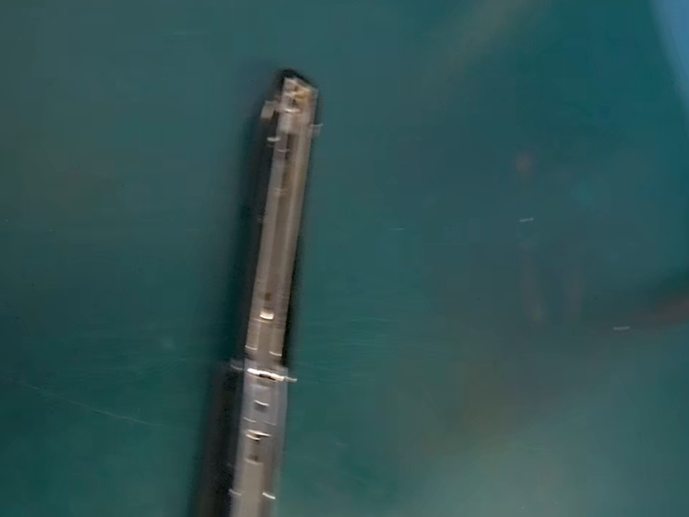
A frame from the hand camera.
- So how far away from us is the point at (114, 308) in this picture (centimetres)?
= 21.3
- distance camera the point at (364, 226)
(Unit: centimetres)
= 28.8
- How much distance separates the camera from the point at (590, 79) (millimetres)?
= 449
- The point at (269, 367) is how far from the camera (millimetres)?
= 208
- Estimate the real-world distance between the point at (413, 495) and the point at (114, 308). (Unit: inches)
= 6.7
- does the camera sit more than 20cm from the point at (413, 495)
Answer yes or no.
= Yes
